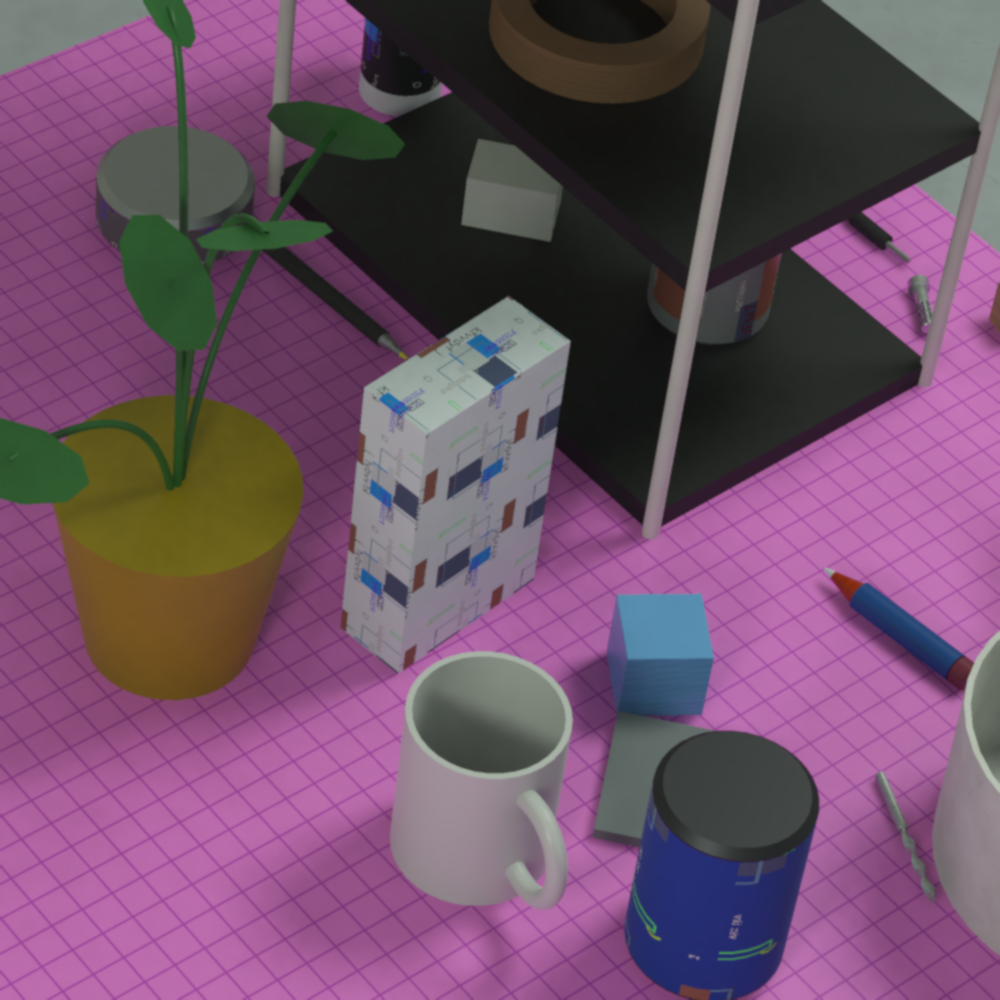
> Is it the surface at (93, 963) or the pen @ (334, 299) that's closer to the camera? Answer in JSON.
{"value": "surface at (93, 963)"}
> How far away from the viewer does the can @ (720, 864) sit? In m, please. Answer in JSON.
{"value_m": 1.58}
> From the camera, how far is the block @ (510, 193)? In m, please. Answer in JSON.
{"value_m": 1.97}
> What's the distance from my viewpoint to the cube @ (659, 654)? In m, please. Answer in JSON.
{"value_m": 1.74}
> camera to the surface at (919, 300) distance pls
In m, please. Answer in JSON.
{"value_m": 1.99}
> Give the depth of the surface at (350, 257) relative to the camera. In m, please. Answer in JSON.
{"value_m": 1.98}
